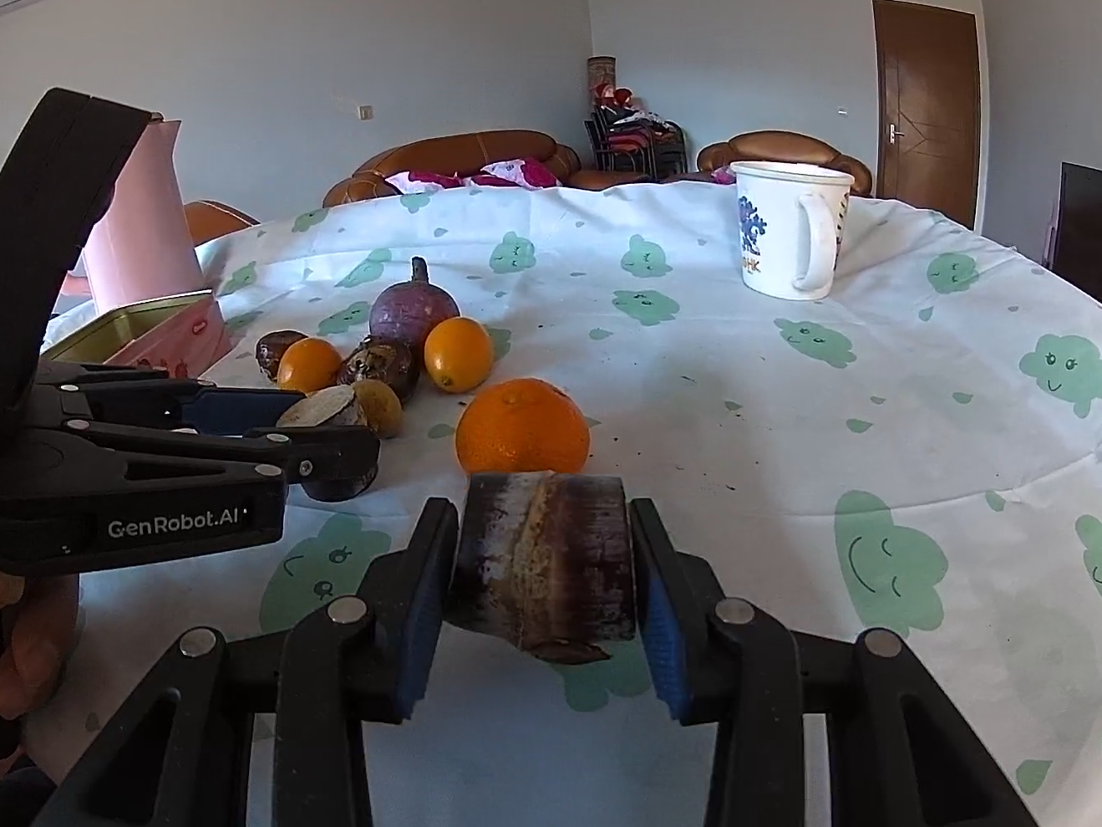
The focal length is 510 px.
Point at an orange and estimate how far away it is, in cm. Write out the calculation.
Location: (522, 424)
Edges: (458, 426), (587, 425)
Apparent span = sqrt((587 - 458)^2 + (426 - 425)^2) = 129 px
Real span ≈ 4.7 cm
Distance = focal length * real span / apparent span = 510 * 4.7 / 129 = 18.6 cm
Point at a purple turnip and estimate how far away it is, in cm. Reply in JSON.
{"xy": [406, 311], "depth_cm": 26.7}
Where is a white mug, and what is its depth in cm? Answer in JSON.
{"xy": [791, 205], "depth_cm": 30.9}
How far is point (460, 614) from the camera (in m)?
0.098
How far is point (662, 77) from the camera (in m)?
3.844
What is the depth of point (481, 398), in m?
0.189
